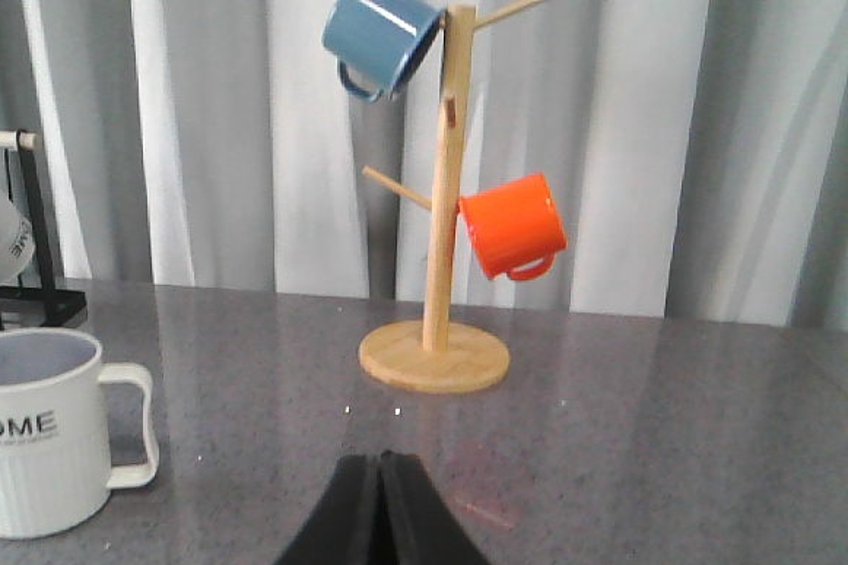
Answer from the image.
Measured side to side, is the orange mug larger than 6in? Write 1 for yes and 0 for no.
0
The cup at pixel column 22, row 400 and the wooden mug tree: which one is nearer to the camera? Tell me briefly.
The cup is in front.
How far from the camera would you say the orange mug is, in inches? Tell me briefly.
Depth: 21.5in.
